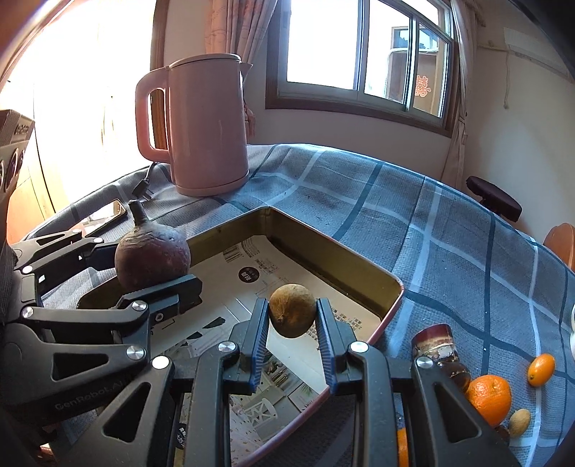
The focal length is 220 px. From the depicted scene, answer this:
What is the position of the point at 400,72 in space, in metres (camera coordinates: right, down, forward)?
(0.827, -1.310, 1.100)

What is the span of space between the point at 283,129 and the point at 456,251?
40.79 inches

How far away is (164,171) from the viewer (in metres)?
0.37

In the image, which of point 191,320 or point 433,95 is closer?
point 191,320

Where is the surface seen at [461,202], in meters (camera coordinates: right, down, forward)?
(0.254, -0.066, 0.250)

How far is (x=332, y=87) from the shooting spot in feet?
3.32

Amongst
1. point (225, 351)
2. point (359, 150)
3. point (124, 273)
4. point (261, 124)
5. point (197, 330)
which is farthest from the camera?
point (359, 150)

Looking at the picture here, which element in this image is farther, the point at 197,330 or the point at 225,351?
the point at 197,330

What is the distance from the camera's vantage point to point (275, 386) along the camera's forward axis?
122 mm

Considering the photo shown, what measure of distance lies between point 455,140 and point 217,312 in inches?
94.35

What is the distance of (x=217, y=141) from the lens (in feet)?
0.97

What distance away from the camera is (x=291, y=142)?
1085 millimetres

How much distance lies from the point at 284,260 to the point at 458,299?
0.624ft

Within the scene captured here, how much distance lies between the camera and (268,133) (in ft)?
3.30

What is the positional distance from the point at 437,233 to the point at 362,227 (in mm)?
107

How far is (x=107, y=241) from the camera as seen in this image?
0.733 ft

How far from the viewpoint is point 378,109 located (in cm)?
114.7
